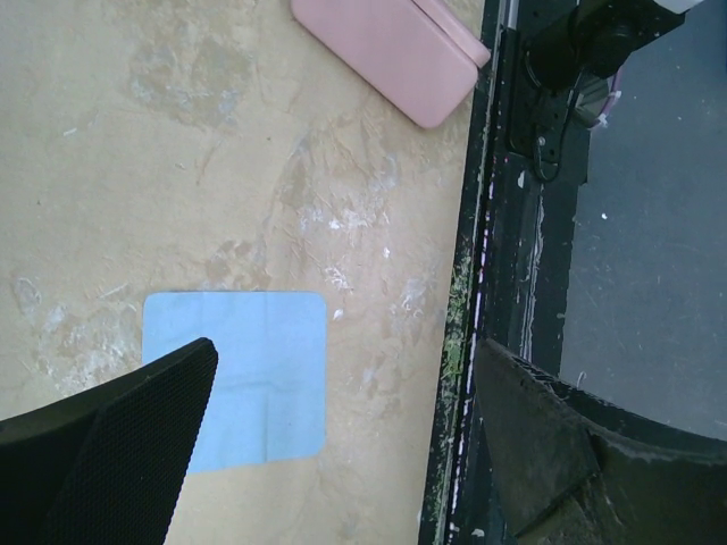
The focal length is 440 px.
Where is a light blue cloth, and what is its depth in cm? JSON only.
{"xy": [266, 409], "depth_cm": 35.1}
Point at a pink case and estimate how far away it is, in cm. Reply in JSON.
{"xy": [410, 48], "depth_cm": 37.3}
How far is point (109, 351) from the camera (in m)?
0.310
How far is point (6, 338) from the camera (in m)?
0.287
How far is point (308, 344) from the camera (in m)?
0.366
